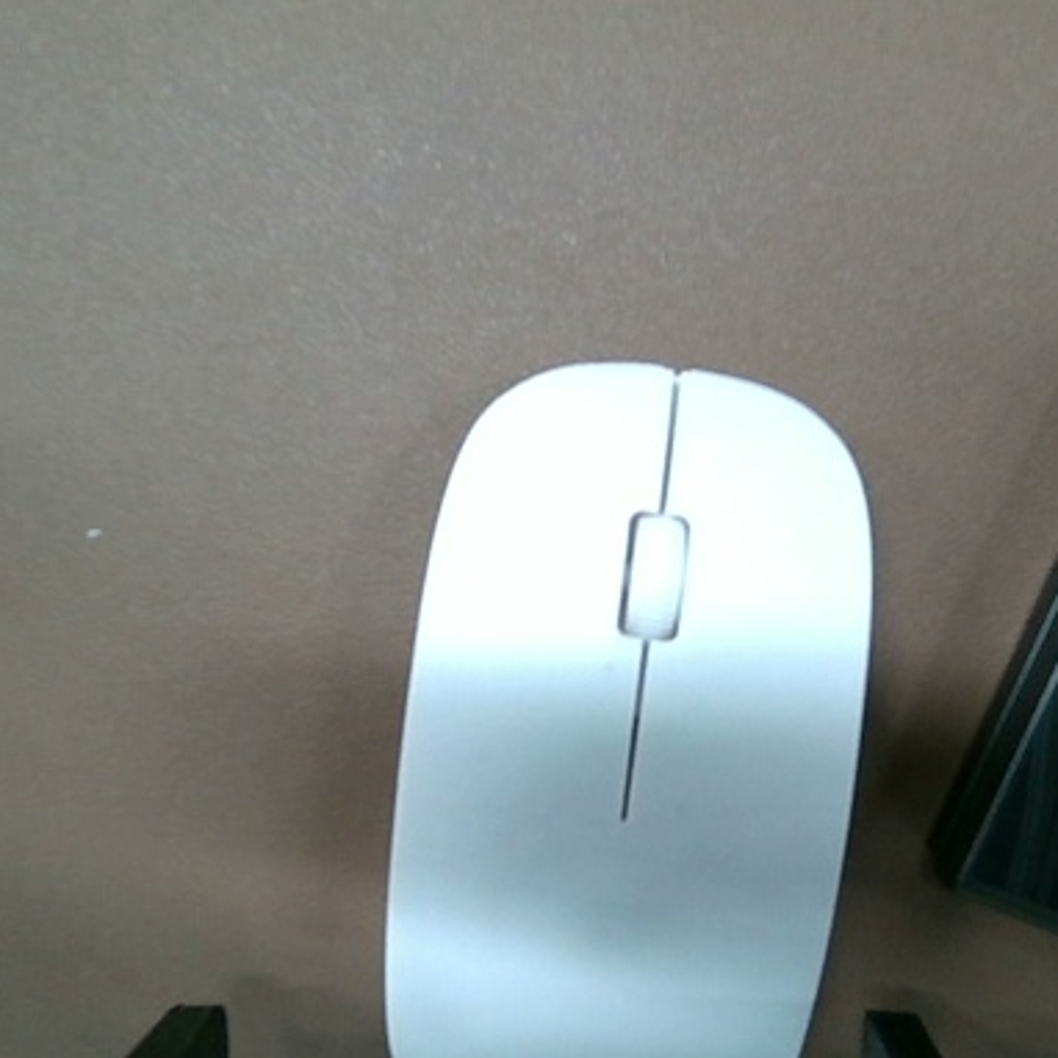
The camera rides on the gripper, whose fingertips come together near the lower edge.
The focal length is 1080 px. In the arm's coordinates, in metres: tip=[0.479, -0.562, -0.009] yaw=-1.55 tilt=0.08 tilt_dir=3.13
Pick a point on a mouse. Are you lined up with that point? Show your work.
Mouse: at (635, 707)
Where the gripper would land: (547, 1035)
Gap right in the image ≈ 0.014 m
Gap up in the image ≈ 0.057 m
Image right, in the arm's axes = (cos(yaw), sin(yaw)) = (cos(-1.55), sin(-1.55)) = (0.021, -1.000)
Image up, in the arm's axes = (-sin(yaw), cos(yaw)) = (1.000, 0.021)
Move = gap right × image right + gap up × image up = 0.014 × (0.021, -1.000) + 0.057 × (1.000, 0.021) = (0.057, -0.013) m
Target = tip + move = (0.479, -0.562) + (0.057, -0.013) = (0.536, -0.575) m
Length of the move = √(0.057² + (-0.013)²) = 0.058 m
Lined up (within 0.02 m)? 0.058 ≥ 0.02, so no
